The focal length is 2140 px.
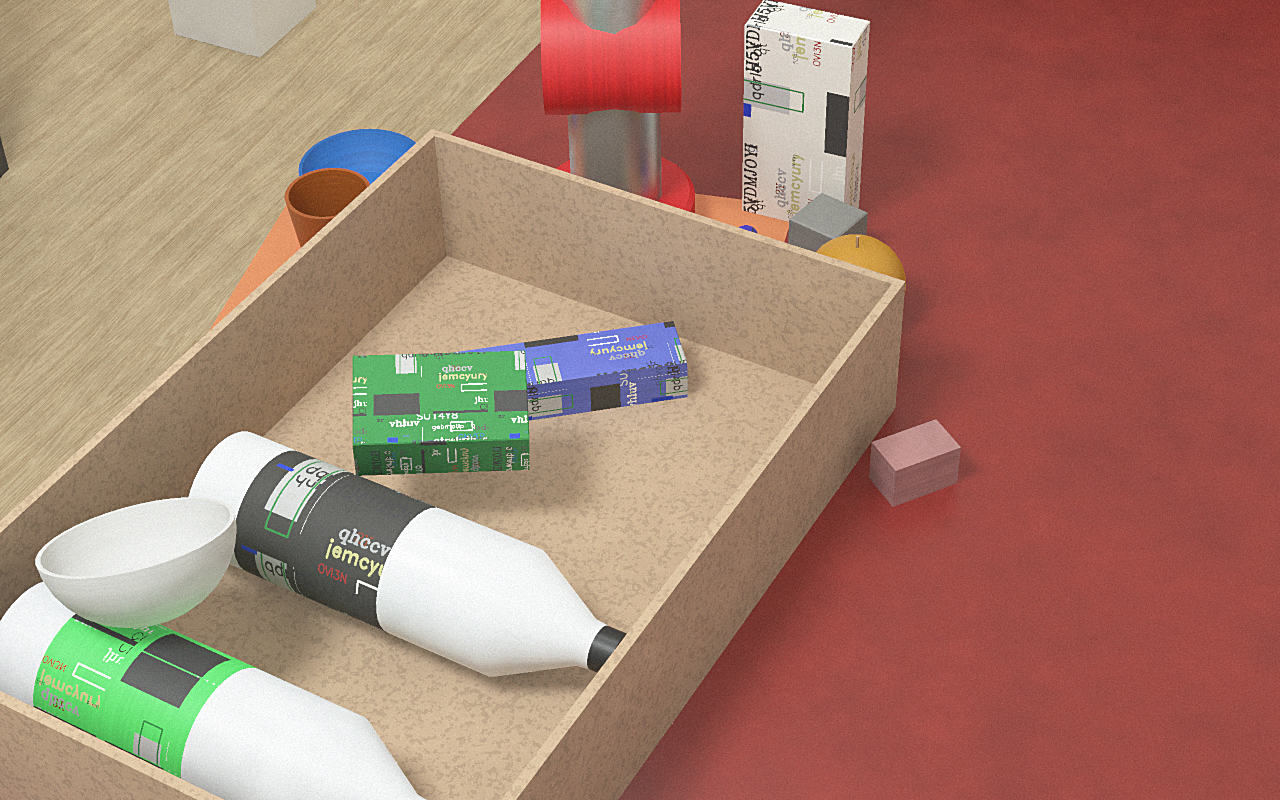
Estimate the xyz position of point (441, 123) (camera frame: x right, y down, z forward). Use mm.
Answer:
(-293, -408, 3157)

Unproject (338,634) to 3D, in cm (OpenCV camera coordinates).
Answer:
(-20.1, 15.6, 142.2)

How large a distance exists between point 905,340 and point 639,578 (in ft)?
1.059

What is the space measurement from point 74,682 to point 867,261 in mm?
659

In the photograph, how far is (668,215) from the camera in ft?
5.157

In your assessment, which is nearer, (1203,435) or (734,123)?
(1203,435)

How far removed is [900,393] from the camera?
5.236ft

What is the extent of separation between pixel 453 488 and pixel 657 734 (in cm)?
27.3

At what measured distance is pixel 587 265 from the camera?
1648 mm

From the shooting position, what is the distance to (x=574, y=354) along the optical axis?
5.172 feet

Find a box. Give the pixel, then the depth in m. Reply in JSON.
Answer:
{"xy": [440, 413], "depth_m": 1.427}

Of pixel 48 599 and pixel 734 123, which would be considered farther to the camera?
pixel 734 123

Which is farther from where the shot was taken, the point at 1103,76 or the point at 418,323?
the point at 1103,76

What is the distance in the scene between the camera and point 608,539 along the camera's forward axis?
1.483m

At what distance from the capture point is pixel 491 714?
1.369m

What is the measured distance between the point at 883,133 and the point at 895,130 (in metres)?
0.012

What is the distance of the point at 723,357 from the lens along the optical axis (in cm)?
162.5

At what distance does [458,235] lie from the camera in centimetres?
170.3
